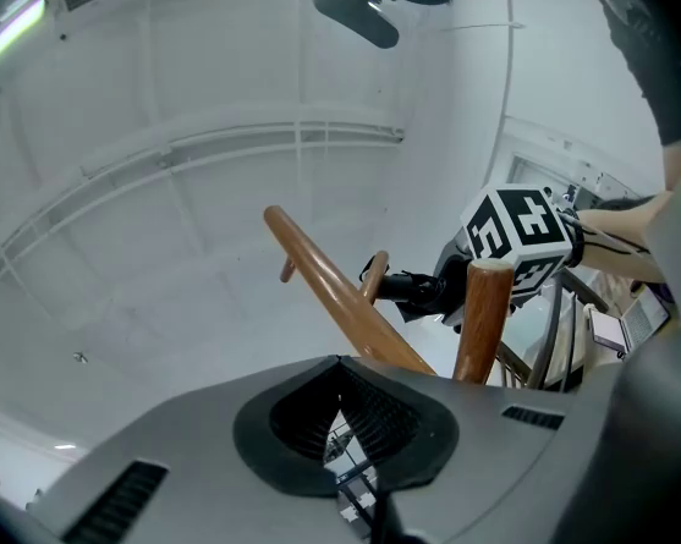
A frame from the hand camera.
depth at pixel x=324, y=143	170.5 cm
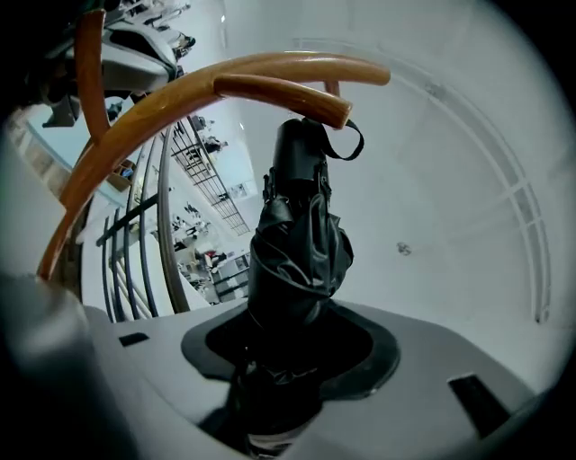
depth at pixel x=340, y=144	238.6 cm
